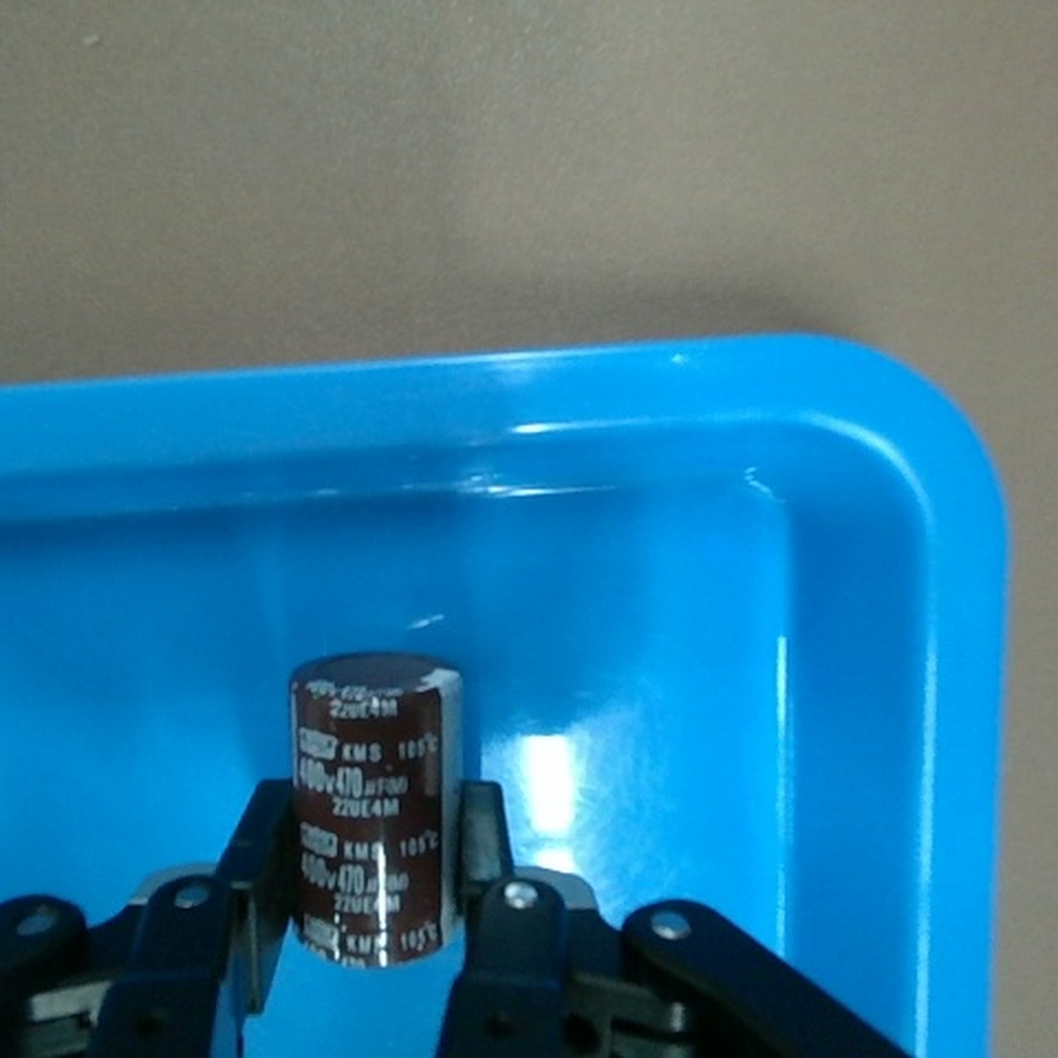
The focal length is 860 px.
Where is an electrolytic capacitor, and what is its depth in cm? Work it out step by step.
Location: (373, 805)
Endpoints: (375, 653), (375, 966)
Size in pixels = 966 - 653 = 313 px
True size ~ 5.1 cm
Depth = focal length * true size / size in pixels = 860 * 5.1 / 313 = 14.0 cm
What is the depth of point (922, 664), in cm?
14.0
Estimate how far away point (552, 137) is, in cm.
15.4
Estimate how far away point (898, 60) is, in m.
0.153
